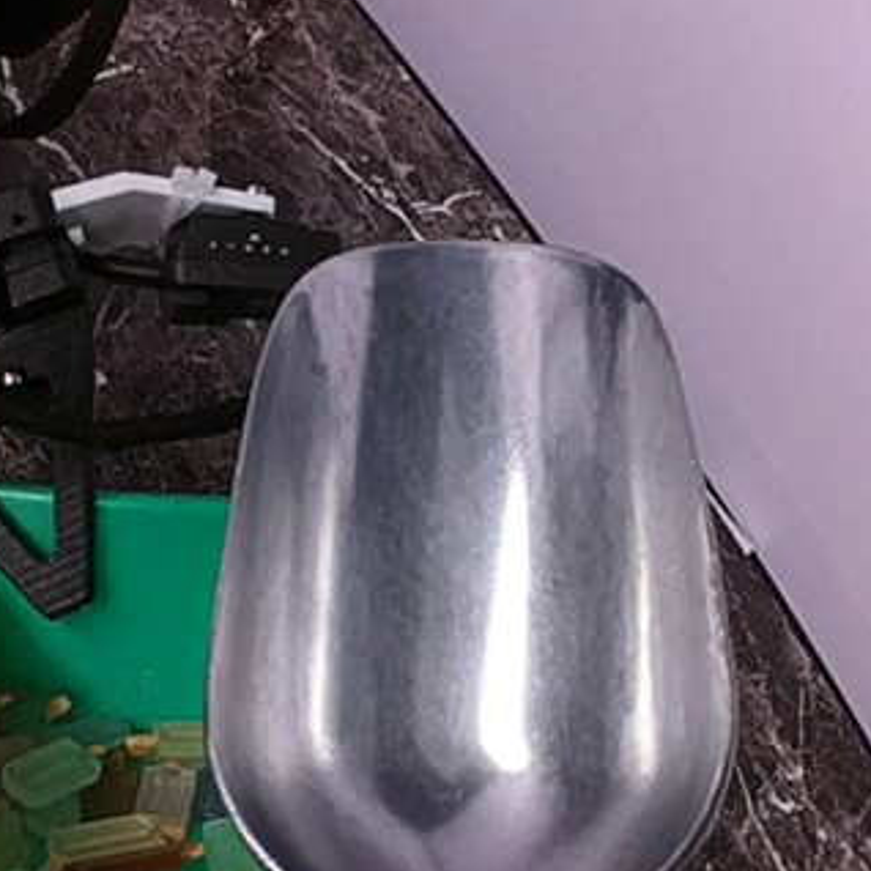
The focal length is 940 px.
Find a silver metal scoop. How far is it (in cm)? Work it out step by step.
Position in the image: (472, 705)
Endpoints: (209, 712), (732, 712)
Apparent size = 732 - 209 = 523 px
Real size ≈ 5.6 cm
Distance from the camera = focal length · real size / apparent size = 940 · 5.6 / 523 = 10.1 cm
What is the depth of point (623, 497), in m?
0.11
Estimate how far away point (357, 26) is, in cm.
68.0
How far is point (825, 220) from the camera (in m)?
0.53
